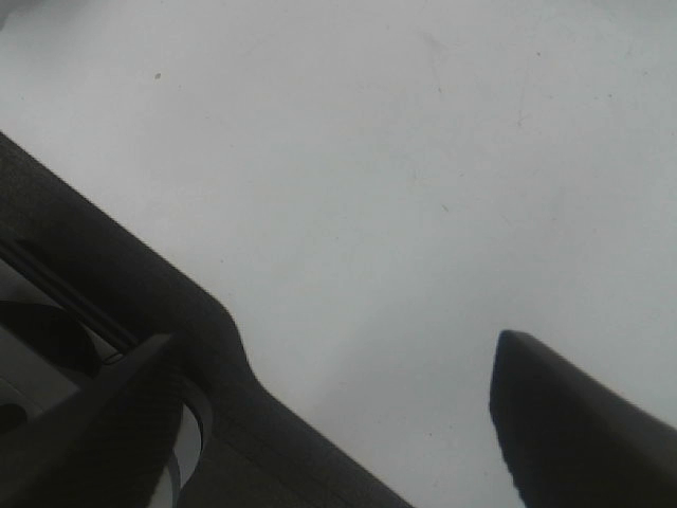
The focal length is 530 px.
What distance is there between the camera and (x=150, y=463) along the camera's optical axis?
101 mm

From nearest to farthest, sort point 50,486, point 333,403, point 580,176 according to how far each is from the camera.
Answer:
point 50,486 → point 333,403 → point 580,176

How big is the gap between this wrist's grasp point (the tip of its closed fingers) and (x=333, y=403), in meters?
0.223

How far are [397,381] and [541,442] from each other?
24.3 cm

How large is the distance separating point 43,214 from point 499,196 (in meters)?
0.906

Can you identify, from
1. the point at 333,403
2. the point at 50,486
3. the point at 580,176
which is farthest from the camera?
the point at 580,176

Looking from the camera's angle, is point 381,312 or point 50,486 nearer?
point 50,486

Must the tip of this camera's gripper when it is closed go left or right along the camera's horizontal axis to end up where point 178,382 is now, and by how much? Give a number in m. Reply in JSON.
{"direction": "left", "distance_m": 0.035}

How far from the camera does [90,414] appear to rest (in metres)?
0.082

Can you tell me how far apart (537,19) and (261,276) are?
10.37 inches

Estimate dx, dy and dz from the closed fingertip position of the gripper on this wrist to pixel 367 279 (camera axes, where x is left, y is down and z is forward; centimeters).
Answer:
(-1.9, -0.1, 22.2)

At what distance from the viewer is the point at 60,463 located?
69mm

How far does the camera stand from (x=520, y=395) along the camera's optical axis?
0.106 metres

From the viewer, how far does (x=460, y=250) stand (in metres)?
0.350

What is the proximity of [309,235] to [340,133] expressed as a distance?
71 millimetres

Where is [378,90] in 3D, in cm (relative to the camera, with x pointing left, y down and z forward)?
(-2.7, -9.7, 35.9)

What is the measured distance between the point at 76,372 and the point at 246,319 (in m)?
0.317

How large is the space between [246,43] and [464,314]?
0.754 ft

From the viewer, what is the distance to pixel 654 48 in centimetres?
38.2

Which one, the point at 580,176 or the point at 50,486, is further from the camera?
the point at 580,176

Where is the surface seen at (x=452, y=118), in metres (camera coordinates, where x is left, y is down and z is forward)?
(-0.078, -0.079, 0.361)

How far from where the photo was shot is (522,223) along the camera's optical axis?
356 mm

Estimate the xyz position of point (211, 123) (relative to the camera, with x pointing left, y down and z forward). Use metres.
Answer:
(0.083, -0.072, 0.345)

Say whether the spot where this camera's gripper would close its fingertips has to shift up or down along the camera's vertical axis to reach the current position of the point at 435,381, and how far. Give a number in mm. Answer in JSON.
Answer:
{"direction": "down", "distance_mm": 63}

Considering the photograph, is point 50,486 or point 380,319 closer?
point 50,486

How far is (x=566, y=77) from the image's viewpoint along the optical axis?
37.3cm

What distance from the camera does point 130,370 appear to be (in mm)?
96
